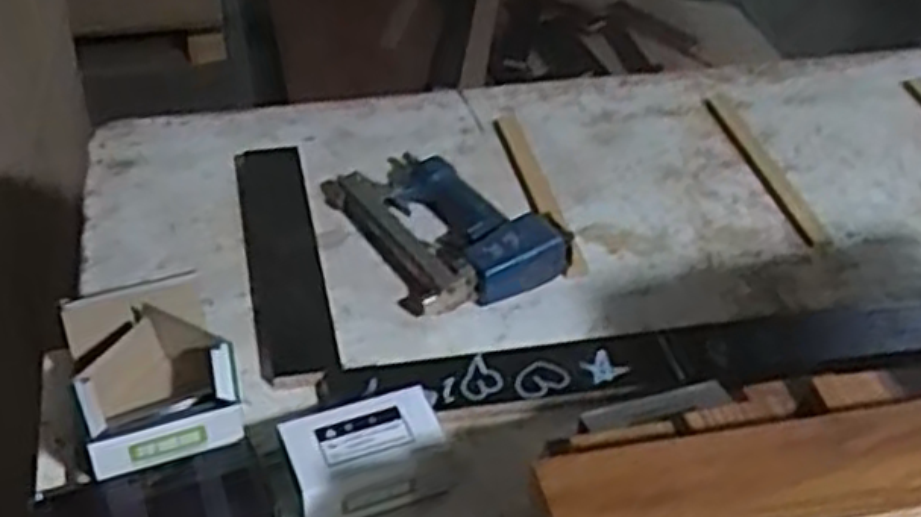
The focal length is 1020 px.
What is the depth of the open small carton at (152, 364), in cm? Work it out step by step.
Edge pixels: (131, 285), (173, 461)
True size ≈ 13.8 cm
Apparent size = √((173 − 131)² + (461 − 285)²) = 181 px
Depth = focal length × true size ÷ apparent size = 1020 × 13.8 ÷ 181 = 77.8 cm
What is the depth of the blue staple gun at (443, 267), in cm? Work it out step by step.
Edge pixels: (320, 184), (572, 263)
True size ≈ 23.7 cm
Apparent size = √((572 − 320)² + (263 − 184)²) = 264 px
Depth = focal length × true size ÷ apparent size = 1020 × 23.7 ÷ 264 = 91.6 cm
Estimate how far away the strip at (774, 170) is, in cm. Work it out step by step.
Edge pixels: (711, 95), (822, 245)
True size ≈ 18.6 cm
Apparent size = √((822 − 711)² + (245 − 95)²) = 187 px
Depth = focal length × true size ÷ apparent size = 1020 × 18.6 ÷ 187 = 101.5 cm
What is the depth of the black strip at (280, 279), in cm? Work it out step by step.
Edge pixels: (263, 148), (301, 376)
True size ≈ 20.5 cm
Apparent size = √((301 − 263)² + (376 − 148)²) = 231 px
Depth = focal length × true size ÷ apparent size = 1020 × 20.5 ÷ 231 = 90.5 cm
